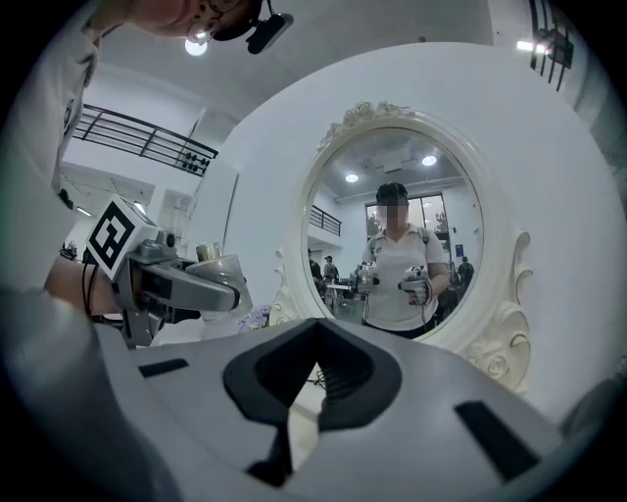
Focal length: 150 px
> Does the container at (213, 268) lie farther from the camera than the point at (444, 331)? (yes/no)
No
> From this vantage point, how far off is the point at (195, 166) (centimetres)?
271.0 centimetres
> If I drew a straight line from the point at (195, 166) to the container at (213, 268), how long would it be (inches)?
168.8 inches
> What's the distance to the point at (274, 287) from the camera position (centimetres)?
52.4 centimetres
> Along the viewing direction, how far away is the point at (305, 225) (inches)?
17.8 inches
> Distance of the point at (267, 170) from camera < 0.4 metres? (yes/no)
No
